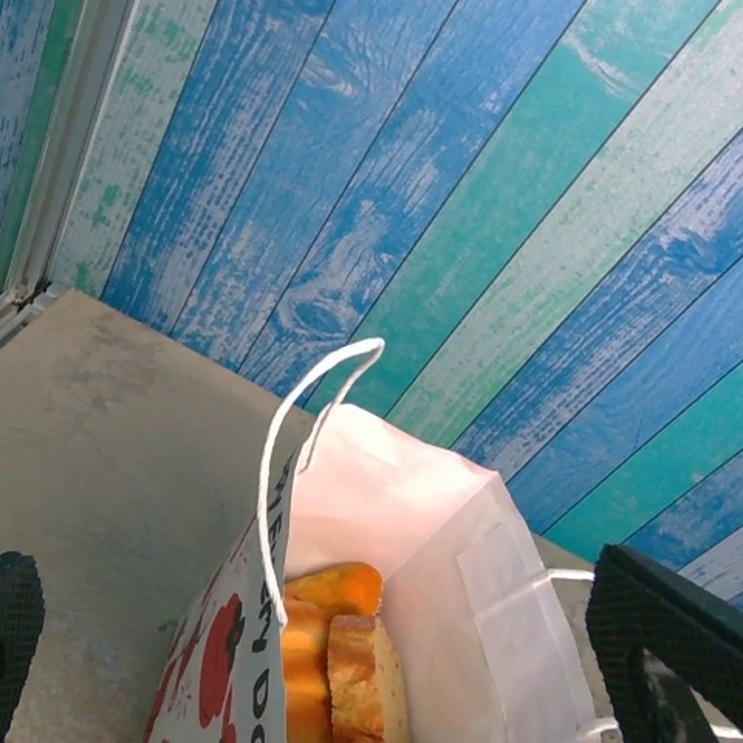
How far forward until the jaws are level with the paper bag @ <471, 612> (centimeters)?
16.6

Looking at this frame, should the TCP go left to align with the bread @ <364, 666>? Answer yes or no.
No.

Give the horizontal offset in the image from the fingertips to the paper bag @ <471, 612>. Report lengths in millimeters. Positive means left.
-87

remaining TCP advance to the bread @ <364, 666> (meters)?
0.133

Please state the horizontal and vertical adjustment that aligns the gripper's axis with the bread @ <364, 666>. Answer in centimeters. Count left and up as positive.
[-2.6, -19.7]

